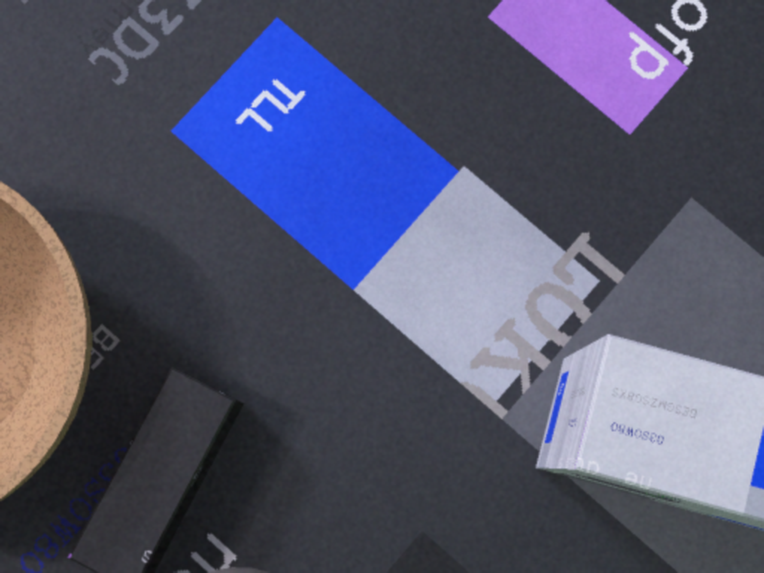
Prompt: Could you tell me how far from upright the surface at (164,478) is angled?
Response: about 90°

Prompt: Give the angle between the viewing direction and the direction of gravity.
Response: about 9°

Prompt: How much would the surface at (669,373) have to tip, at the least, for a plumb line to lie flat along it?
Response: about 90°

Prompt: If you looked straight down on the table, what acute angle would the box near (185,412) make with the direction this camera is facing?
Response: about 26°

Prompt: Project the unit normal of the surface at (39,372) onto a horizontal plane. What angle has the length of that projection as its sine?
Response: about 39°

